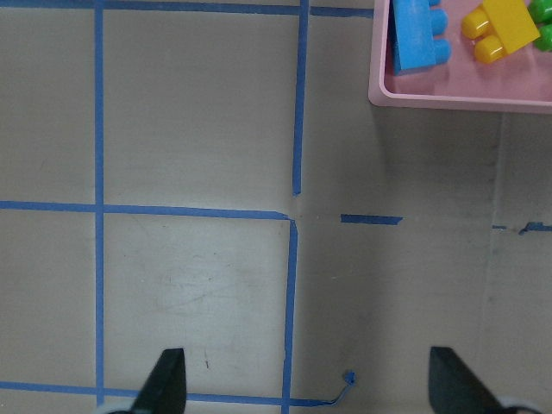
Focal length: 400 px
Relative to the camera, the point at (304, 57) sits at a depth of 46.8 cm.
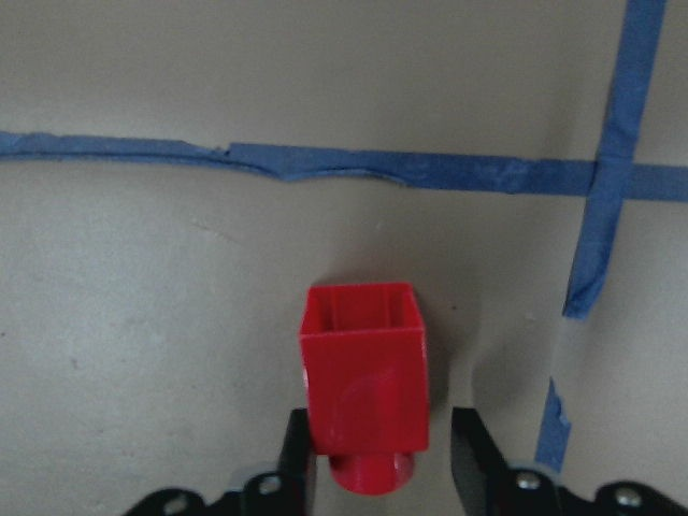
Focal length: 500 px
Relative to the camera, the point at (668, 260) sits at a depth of 14.7 cm.
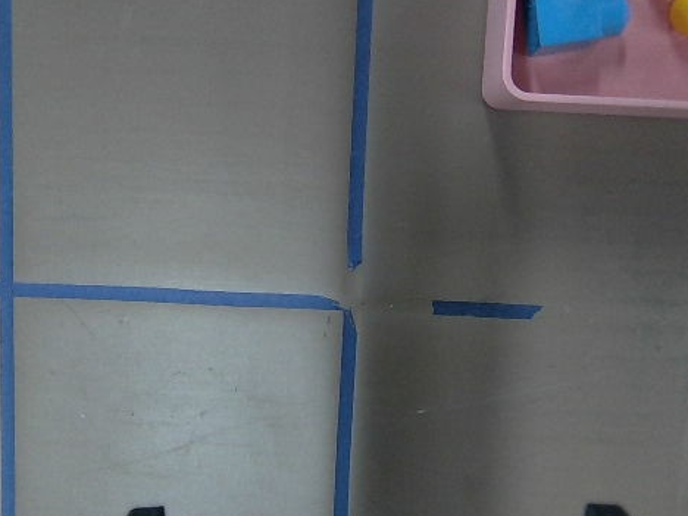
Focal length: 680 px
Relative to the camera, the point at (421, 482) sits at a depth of 48.5 cm.
